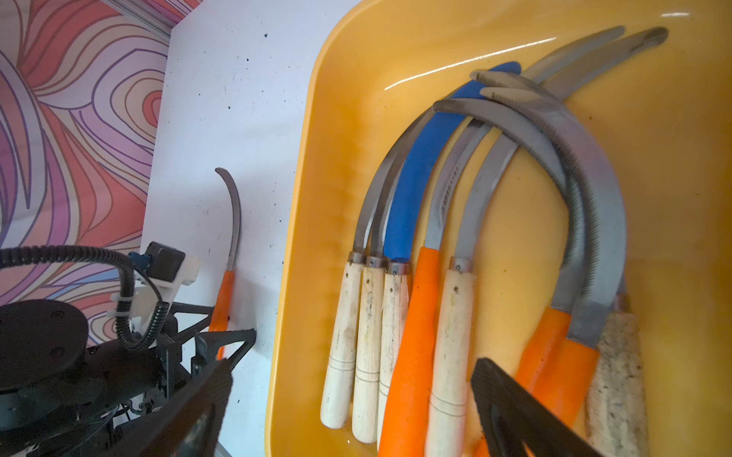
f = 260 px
Q: Looking at the image, how far left or right of the fingertips is the orange plastic handles at (412, 355)? In cm, please.
A: right: 4.0 cm
Q: Looking at the image, how far left or right of the fingertips is the small sickles at (451, 317)? In cm, please.
A: right: 6.4 cm
Q: Looking at the image, how far left or right of the fingertips is the shallow yellow plastic tray at (329, 166)? In cm, please.
A: left: 2.4 cm
Q: How far forward, along the gripper's axis, is the small sickles at (451, 317) from the tips of the jaws? In cm, please.
A: ~6.7 cm
Q: Along the line the hand is pointing, how far ahead of the fingertips does the shallow yellow plastic tray at (329, 166) lie? In cm, please.
A: ~16.2 cm
Q: How deep is the orange plastic handles at (412, 355) relative to the fingertips, in the gripper's pointing direction? In cm, please.
A: ~6.2 cm
